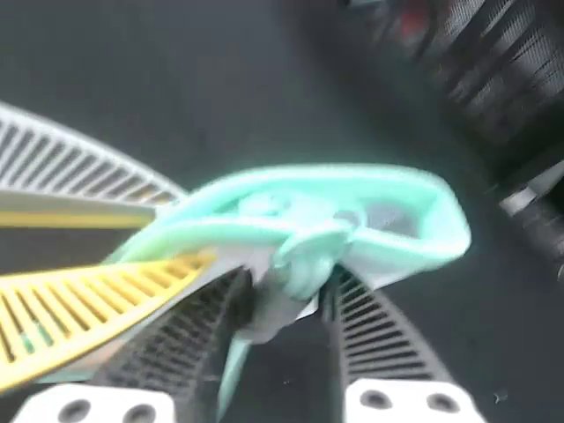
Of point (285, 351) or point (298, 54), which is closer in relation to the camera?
point (285, 351)

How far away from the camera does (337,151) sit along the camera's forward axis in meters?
0.430

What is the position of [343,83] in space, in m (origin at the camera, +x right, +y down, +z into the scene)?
(0.080, -0.149, 0.484)

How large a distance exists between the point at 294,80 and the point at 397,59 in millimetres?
166

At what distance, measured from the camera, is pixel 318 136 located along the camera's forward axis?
43.2 centimetres

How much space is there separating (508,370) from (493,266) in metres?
0.100

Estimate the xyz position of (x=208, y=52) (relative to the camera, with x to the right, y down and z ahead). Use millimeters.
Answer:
(-76, -172, 449)

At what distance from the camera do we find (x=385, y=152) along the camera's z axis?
44.7 centimetres

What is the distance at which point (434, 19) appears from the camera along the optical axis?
2.002 ft

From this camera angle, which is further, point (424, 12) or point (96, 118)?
point (424, 12)

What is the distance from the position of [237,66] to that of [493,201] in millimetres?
325

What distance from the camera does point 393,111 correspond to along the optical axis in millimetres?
482

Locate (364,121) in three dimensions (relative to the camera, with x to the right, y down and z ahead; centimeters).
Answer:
(10.1, -9.8, 46.2)

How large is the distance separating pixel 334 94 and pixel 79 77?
0.271m

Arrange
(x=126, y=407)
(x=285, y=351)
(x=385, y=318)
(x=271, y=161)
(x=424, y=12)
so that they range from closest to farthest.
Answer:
1. (x=126, y=407)
2. (x=385, y=318)
3. (x=285, y=351)
4. (x=271, y=161)
5. (x=424, y=12)

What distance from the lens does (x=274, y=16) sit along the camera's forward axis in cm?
51.0

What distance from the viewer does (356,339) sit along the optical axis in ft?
0.311

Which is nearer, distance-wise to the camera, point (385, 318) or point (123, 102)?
point (385, 318)

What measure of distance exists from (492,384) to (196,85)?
0.396 meters

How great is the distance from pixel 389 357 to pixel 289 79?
0.414m

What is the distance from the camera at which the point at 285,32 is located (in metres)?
0.501

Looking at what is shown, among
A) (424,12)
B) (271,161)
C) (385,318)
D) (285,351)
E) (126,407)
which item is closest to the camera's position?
(126,407)

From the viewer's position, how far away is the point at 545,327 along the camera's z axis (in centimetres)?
38.7
